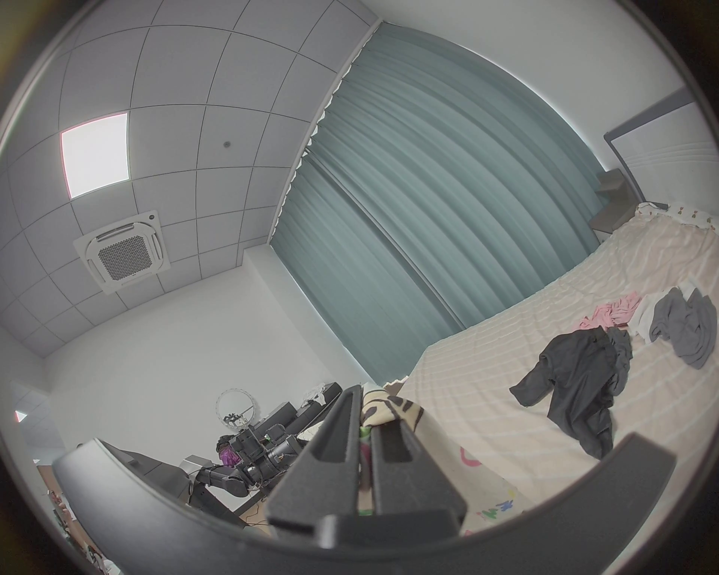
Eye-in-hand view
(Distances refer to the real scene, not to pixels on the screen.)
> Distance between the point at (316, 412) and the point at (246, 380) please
approx. 1.001 metres
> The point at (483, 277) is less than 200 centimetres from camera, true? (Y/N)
Y
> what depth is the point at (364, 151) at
approx. 1.591 metres
